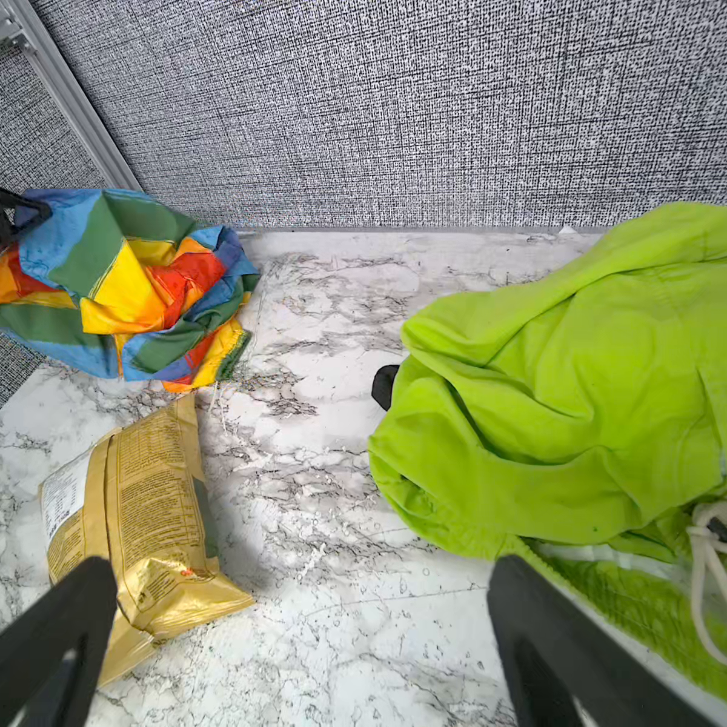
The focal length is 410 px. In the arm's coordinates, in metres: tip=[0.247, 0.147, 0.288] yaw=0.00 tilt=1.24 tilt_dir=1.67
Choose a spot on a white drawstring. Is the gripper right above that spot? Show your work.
White drawstring: at (722, 511)
Going straight down, the gripper lands at: (419, 700)
Offset right in the image ≈ 0.187 m
Offset up in the image ≈ 0.062 m
Image right, in the arm's axes = (cos(yaw), sin(yaw)) = (cos(0.00), sin(0.00)) = (1.000, 0.000)
Image up, in the arm's axes = (-sin(yaw), cos(yaw)) = (0.000, 1.000)
Move = offset right × image right + offset up × image up = 0.187 × (1.000, 0.000) + 0.062 × (0.000, 1.000) = (0.187, 0.062) m
New position = tip + move = (0.247, 0.147) + (0.187, 0.062) = (0.434, 0.209) m
Distance to move = √(0.187² + 0.062²) = 0.197 m
Lined up (within 0.02 m)? 0.197 ≥ 0.02, so no
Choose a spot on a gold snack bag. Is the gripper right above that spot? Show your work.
Gold snack bag: at (124, 501)
Going straight down, the gripper lands at: (419, 700)
Offset right in the image ≈ -0.238 m
Offset up in the image ≈ 0.141 m
Image right, in the arm's axes = (cos(yaw), sin(yaw)) = (cos(0.00), sin(0.00)) = (1.000, 0.000)
Image up, in the arm's axes = (-sin(yaw), cos(yaw)) = (0.000, 1.000)
Move = offset right × image right + offset up × image up = -0.238 × (1.000, 0.000) + 0.141 × (0.000, 1.000) = (-0.238, 0.141) m
New position = tip + move = (0.247, 0.147) + (-0.238, 0.141) = (0.009, 0.288) m
Distance to move = √((-0.238)² + 0.141²) = 0.277 m
Lined up (within 0.02 m)? 0.277 ≥ 0.02, so no
